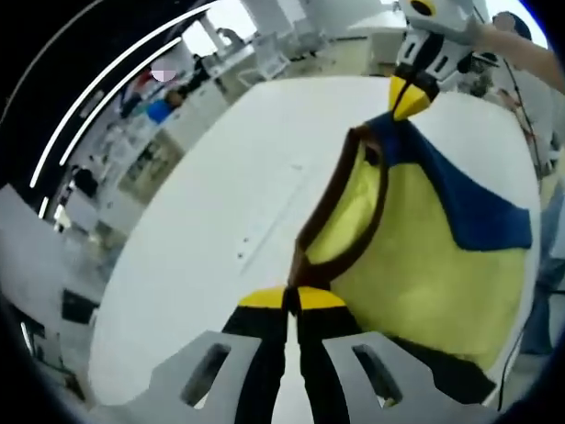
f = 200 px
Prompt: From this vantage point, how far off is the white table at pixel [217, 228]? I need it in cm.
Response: That's 44 cm.

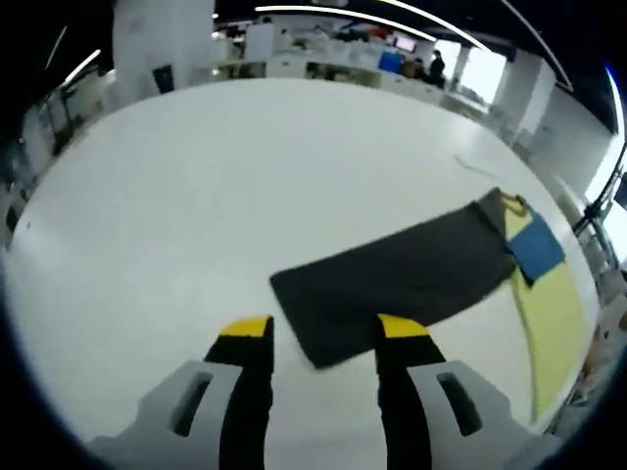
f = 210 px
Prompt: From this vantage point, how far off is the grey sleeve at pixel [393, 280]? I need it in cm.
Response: That's 18 cm.

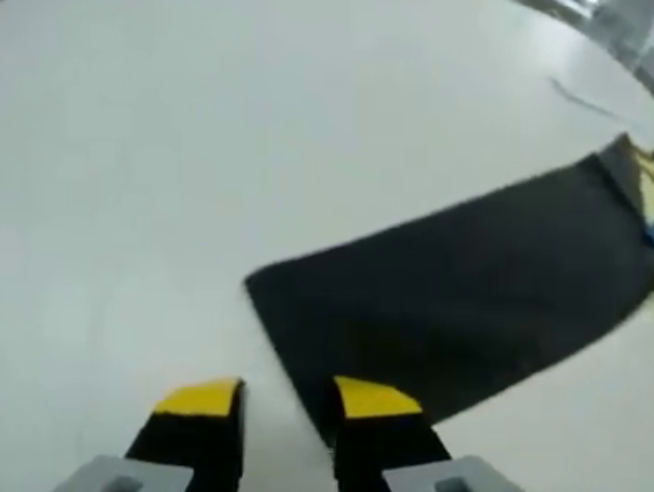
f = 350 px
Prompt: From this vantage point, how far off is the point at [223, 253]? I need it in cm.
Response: That's 15 cm.

